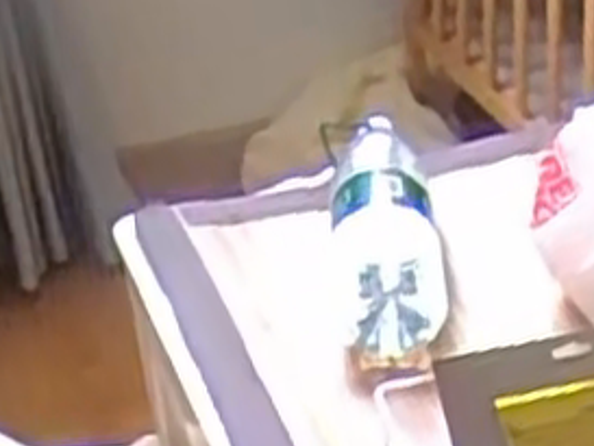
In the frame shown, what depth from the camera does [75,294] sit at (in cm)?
209.8

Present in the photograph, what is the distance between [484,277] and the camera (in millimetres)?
1221

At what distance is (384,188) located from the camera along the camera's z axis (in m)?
1.15

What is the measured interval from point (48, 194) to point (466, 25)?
1.858 ft

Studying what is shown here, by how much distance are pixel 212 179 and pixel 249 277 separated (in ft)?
3.62

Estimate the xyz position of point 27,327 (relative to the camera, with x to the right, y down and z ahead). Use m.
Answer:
(-0.380, 0.147, 2.097)

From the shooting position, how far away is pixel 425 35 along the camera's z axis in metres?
1.89

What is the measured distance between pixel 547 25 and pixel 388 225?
22.76 inches

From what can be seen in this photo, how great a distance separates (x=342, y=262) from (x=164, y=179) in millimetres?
1054

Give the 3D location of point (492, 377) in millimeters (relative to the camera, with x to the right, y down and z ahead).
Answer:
(127, 100, 966)

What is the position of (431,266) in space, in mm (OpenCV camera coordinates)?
(110, 36, 1216)

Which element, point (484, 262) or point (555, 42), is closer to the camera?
point (484, 262)

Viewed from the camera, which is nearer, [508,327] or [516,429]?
[516,429]

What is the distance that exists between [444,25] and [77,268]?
611mm

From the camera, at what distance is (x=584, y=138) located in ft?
3.67

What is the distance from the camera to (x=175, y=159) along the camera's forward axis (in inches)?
86.08

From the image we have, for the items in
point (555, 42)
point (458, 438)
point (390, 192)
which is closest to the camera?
point (458, 438)

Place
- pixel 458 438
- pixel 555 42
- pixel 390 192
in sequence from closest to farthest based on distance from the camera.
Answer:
pixel 458 438, pixel 390 192, pixel 555 42

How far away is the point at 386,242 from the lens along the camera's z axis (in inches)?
45.86

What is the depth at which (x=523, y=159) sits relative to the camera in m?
1.32

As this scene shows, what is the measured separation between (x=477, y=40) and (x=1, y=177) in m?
0.61

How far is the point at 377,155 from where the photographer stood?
1275 mm

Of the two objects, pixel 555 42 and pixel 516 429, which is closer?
pixel 516 429
